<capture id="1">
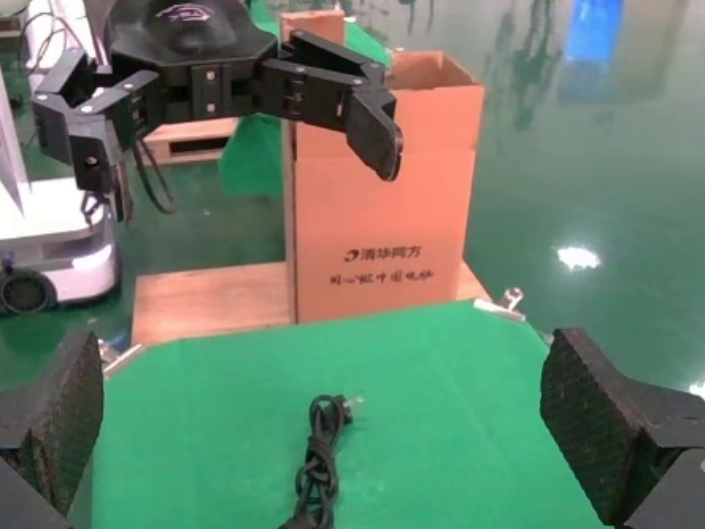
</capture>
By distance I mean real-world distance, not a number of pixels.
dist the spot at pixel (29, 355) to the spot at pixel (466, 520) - 157.6 centimeters
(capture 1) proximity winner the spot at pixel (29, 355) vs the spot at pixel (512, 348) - the spot at pixel (512, 348)
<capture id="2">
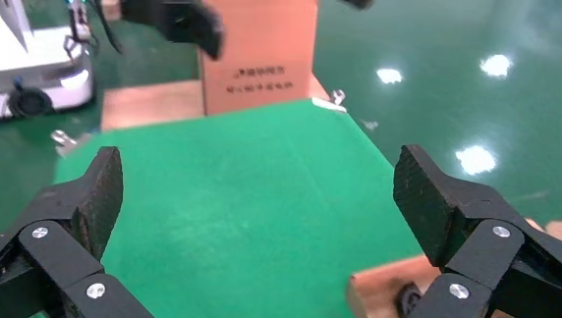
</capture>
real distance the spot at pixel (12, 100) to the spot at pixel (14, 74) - 12.6 centimeters
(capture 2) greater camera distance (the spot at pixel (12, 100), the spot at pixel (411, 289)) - the spot at pixel (12, 100)
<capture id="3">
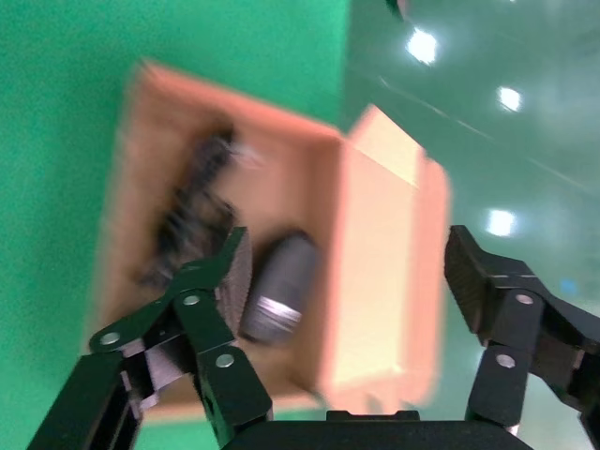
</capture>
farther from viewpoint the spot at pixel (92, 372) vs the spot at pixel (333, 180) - the spot at pixel (333, 180)
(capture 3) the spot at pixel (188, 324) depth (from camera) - 10.1 centimeters
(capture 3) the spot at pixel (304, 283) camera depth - 35.4 centimeters
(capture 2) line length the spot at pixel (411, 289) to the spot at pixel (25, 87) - 185.0 centimeters
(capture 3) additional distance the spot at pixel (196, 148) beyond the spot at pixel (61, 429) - 24.9 centimeters
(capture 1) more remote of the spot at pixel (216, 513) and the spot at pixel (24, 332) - the spot at pixel (24, 332)
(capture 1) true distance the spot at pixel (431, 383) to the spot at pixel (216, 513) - 30.3 centimeters
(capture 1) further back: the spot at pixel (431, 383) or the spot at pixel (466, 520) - the spot at pixel (431, 383)
